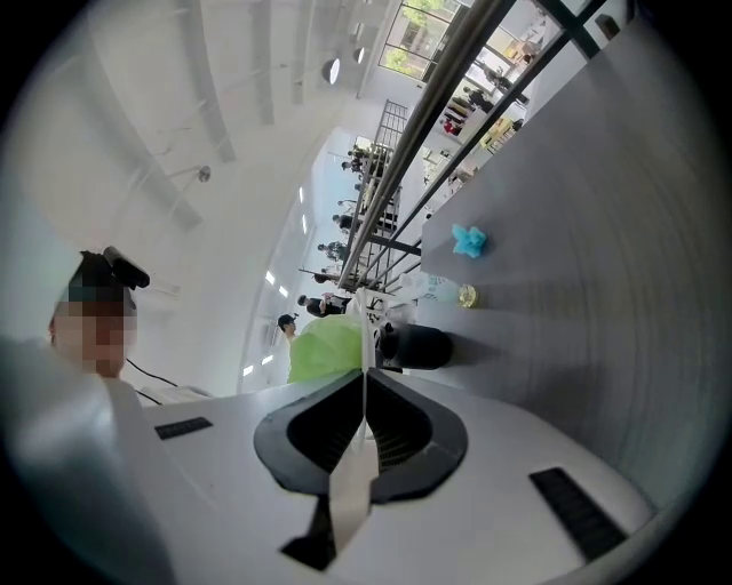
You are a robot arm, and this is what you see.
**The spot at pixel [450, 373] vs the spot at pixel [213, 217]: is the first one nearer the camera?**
Yes.

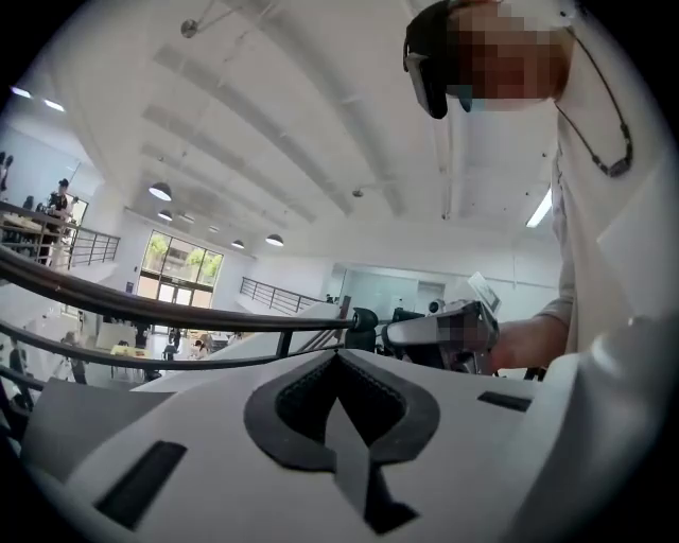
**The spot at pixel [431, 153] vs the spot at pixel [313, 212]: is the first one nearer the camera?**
Yes.

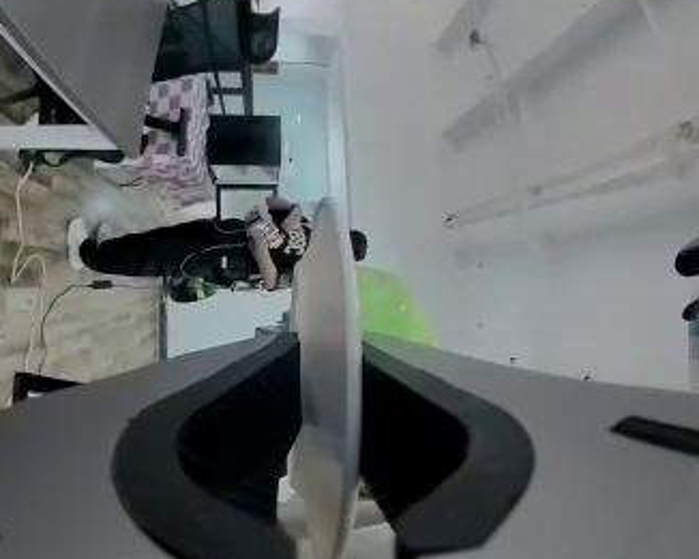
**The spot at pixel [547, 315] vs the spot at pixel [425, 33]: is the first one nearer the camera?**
Yes.

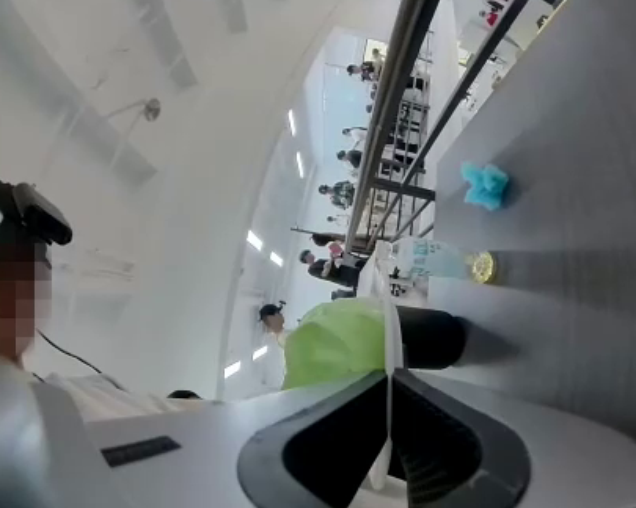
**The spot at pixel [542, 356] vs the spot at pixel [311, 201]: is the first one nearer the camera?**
Yes.

